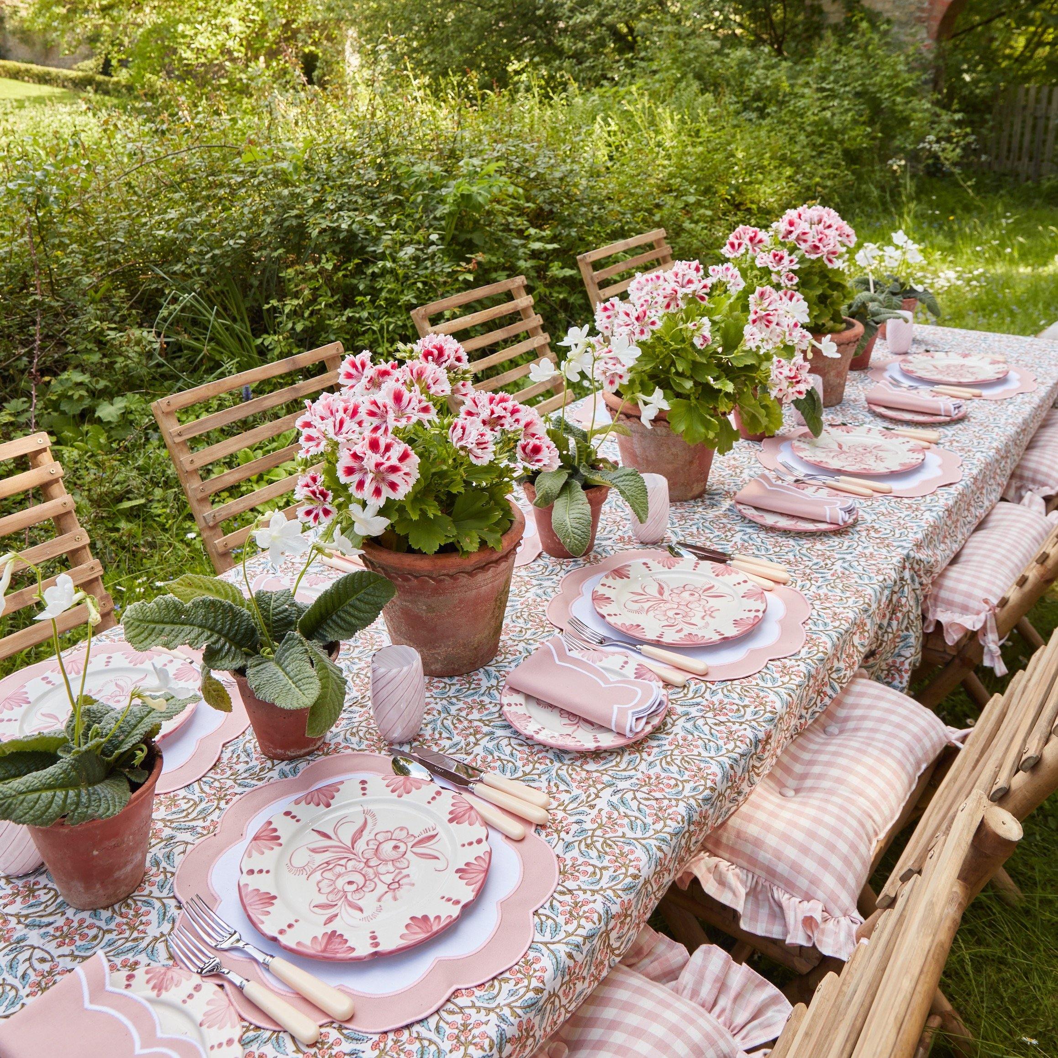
Edge to edge, the pink scalloped placemat at pixel (434, 953) spans 35 cm.
Width-wise, the rimmed terracotta pot at pixel (448, 600) comes in at 21 cm.
Comparing how far the cream-handled cutlery at pixel (269, 962) and the rimmed terracotta pot at pixel (448, 600) are from the camera, the nearer is the cream-handled cutlery.
The length of the cream-handled cutlery at pixel (269, 962) is about 19 cm.
